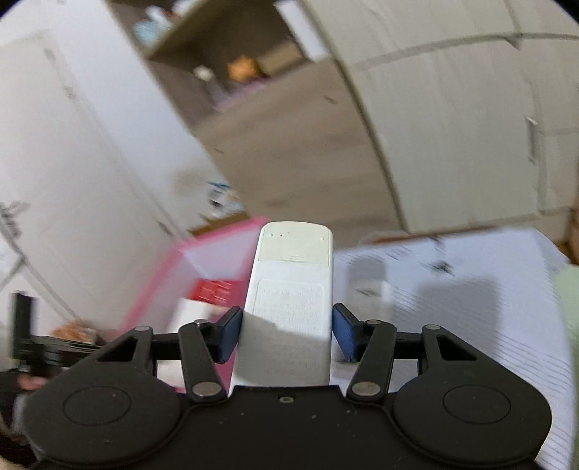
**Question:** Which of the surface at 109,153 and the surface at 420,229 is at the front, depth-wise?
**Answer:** the surface at 420,229

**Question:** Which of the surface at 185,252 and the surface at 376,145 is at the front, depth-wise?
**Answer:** the surface at 185,252

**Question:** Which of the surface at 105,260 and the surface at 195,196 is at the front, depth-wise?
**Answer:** the surface at 105,260

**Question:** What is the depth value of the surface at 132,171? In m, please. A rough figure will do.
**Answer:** about 1.36 metres

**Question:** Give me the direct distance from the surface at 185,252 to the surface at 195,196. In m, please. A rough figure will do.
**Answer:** about 1.08 metres

